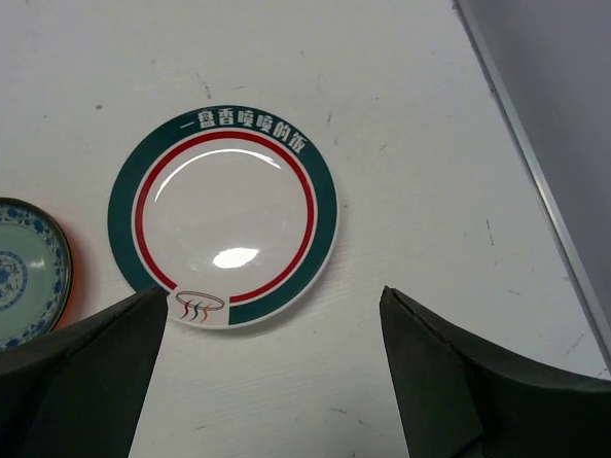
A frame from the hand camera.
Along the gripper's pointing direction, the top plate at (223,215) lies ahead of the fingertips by 17 centimetres.
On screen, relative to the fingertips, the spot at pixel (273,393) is lower.
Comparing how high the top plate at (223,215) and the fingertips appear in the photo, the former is higher.
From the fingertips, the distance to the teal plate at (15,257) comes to 31 centimetres.
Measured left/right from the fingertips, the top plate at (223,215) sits 5 centimetres to the left.
